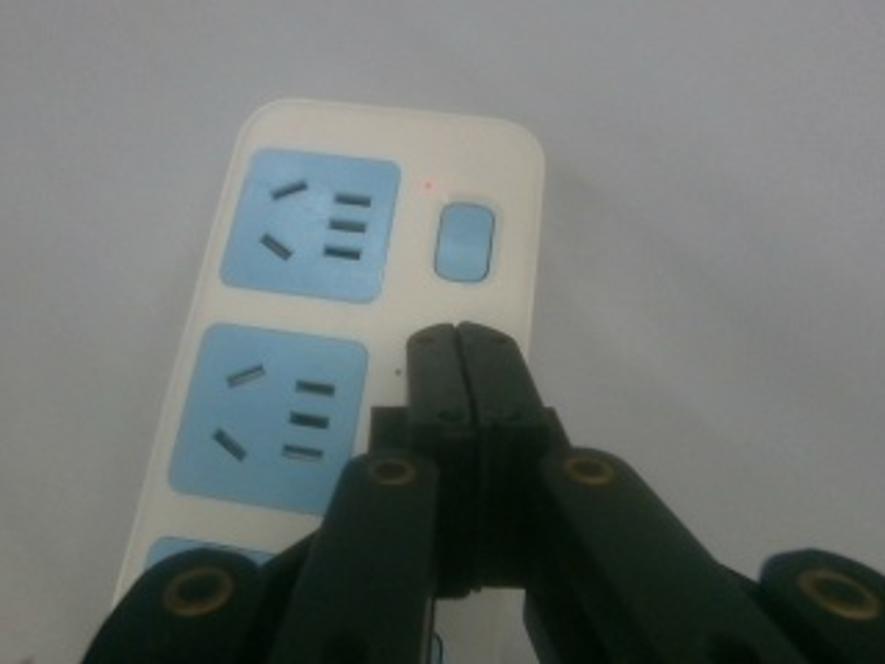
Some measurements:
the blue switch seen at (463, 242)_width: 1.2 cm
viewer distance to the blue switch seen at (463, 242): 12.8 cm
